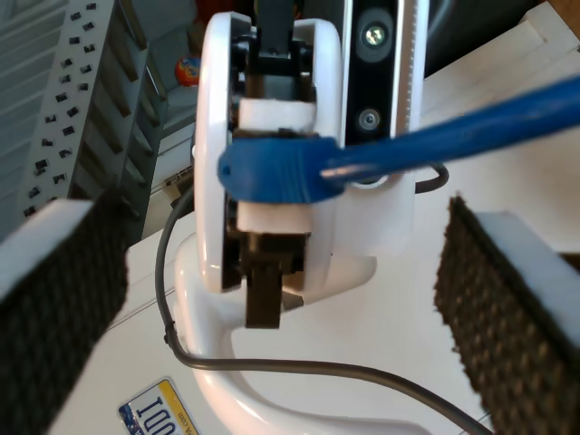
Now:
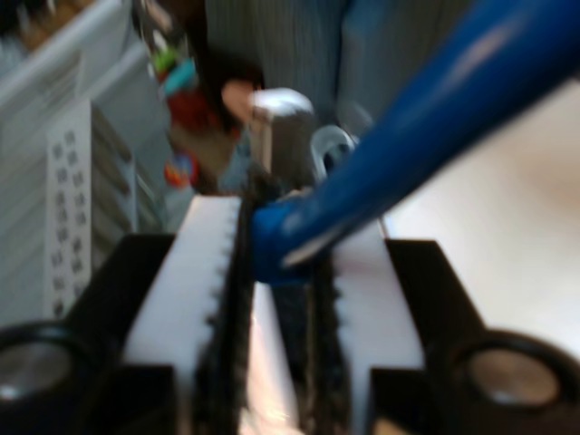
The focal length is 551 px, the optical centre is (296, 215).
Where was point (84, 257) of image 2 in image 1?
[77, 129]
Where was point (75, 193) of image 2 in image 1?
[83, 64]
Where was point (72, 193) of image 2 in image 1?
[80, 63]
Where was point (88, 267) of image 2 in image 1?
[79, 140]
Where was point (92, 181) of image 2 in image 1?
[103, 57]
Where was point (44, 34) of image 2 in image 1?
out of view
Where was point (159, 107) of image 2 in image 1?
[186, 1]
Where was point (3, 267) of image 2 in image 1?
out of view
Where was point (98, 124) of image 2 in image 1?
[122, 0]
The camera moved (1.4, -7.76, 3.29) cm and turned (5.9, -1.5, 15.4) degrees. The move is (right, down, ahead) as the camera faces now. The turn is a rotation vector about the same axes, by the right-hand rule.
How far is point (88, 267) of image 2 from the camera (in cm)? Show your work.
In image 1: (79, 140)
Lens distortion: small
Without the rotation = (79, 140) rotated by (-5.9, 1.5, -15.4) degrees = (92, 254)
Disparity in y = 254 − 267 = -13 px
Pixels from centre = 254 − 215 = 39 px
Depth = (focal length × move down − pixels from centre × move ahead) / disparity = (551 × (-7.76) − 39 × 3.29) / (-13) = (-4275.76 − 128.31) / (-13) = -4404.07 / (-13) = 338.8 cm
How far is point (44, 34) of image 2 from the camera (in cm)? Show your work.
In image 1: out of view, so can't triangulate
Estimated depth ≈ 310.8 cm
